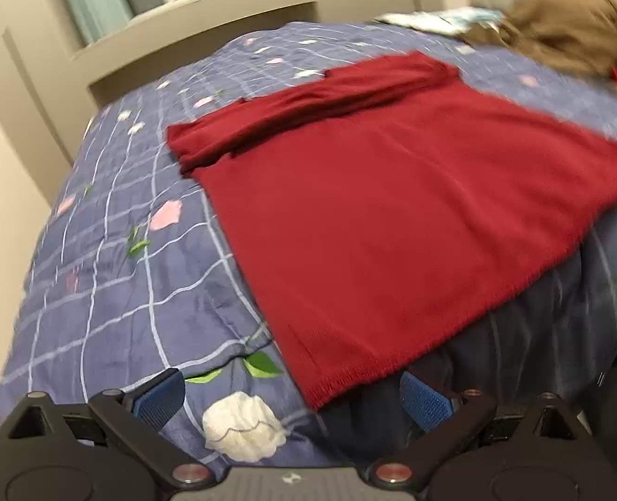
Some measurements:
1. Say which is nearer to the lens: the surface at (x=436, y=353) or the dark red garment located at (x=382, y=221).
The surface at (x=436, y=353)
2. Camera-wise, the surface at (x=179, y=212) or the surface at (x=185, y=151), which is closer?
The surface at (x=179, y=212)
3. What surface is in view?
It's a bed with a blue checked, flower-patterned cover.
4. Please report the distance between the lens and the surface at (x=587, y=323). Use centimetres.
20.0cm
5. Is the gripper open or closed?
It's open.
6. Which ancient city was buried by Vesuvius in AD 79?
Pompeii was buried by the eruption of Vesuvius in AD 79.
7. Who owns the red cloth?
I can't tell from the photo who owns it.
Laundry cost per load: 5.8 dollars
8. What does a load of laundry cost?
5.8 dollars
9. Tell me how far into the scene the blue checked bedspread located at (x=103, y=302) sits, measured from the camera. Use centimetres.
26.0cm
